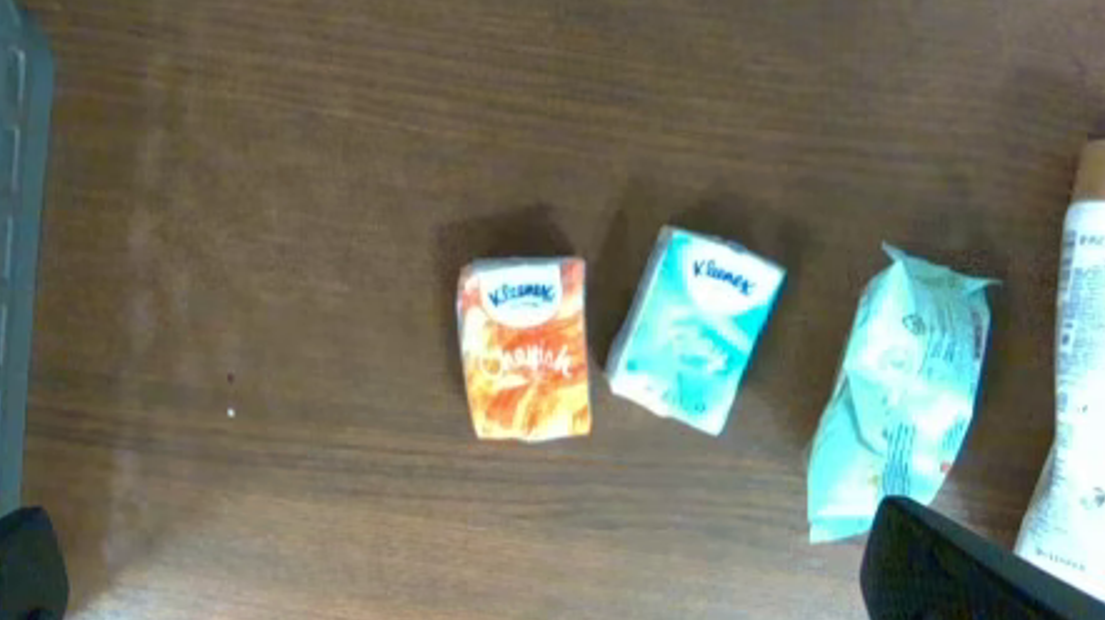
Operator: Scanning this photo from bottom to top, which of the teal pouch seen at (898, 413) or the teal tissue pack seen at (708, 286) do you reach last?
Robot: the teal tissue pack
Operator: Which way, right or left in the image, would the teal tissue pack seen at (708, 286) be shoved if the teal pouch were pushed straight into it?
Robot: left
Operator: Is a small rightward camera yaw a good way to centre the teal pouch?
Robot: yes
Operator: If the arm slides the orange pack seen at (521, 296) to the right in the image, does that move it toward or away from the teal tissue pack seen at (708, 286)?
Robot: toward
